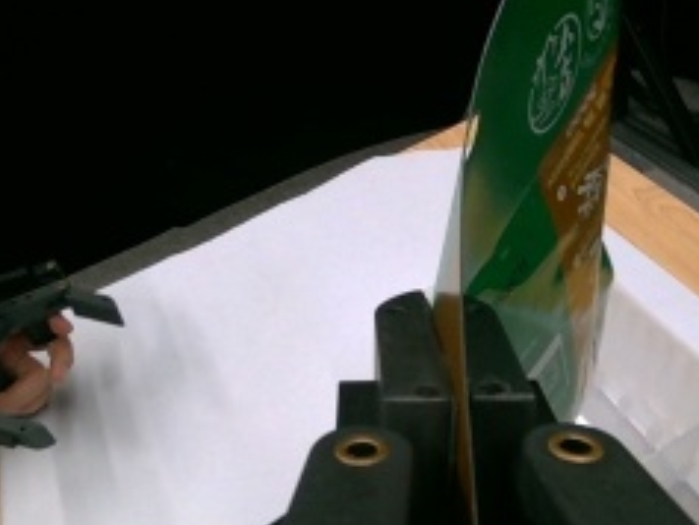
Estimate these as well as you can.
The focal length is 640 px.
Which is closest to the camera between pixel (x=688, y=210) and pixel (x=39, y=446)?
pixel (x=39, y=446)

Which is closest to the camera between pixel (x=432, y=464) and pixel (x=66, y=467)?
pixel (x=432, y=464)

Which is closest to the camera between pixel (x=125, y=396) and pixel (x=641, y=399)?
pixel (x=641, y=399)

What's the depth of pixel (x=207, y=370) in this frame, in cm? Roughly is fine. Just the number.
50

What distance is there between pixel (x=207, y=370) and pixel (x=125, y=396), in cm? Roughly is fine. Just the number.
7

